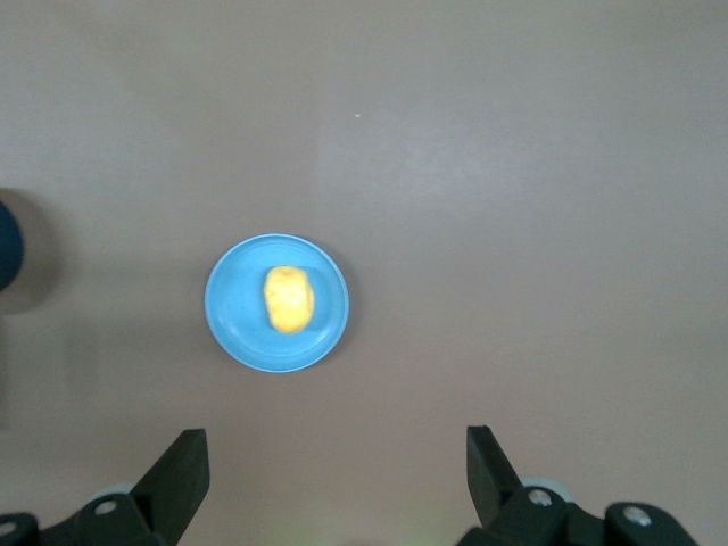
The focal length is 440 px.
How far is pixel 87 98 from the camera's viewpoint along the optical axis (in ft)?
1.93

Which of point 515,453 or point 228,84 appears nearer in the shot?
point 228,84

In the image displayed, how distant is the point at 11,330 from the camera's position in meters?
0.63

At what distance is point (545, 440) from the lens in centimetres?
68.1

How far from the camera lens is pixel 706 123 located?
2.008ft

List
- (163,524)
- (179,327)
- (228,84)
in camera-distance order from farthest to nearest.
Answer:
(179,327) > (228,84) > (163,524)

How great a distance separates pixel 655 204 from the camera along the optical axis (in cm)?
62.8

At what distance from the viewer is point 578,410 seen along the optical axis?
67.5 centimetres

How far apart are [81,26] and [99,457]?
0.61 metres

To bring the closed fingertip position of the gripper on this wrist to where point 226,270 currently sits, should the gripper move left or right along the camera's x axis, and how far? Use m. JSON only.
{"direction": "left", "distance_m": 0.185}

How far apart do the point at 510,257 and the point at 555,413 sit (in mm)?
256

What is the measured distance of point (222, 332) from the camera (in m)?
0.62

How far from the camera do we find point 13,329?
63.3 centimetres

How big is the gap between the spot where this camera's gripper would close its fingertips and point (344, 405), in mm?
520

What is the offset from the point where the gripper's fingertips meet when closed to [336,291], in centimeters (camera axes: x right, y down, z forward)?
(-3.3, -3.6, 46.2)

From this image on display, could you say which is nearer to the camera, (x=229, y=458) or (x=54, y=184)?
(x=54, y=184)

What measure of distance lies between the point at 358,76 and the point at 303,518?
666 mm

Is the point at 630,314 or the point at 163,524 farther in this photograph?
the point at 630,314

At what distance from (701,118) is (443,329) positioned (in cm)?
46.7

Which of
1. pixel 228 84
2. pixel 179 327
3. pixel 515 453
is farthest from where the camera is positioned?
pixel 515 453

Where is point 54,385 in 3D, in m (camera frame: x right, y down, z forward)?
(-0.465, 0.164, 0.648)

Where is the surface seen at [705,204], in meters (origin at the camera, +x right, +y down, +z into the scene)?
(0.490, -0.102, 0.630)

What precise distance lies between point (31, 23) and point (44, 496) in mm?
682

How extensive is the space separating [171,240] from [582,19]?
25.23 inches

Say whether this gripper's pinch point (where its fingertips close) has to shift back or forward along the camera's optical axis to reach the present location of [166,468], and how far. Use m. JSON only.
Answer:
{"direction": "back", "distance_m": 0.042}

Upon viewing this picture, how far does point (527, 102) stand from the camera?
0.60 meters

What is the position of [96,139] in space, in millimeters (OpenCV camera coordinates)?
(-370, -185, 595)
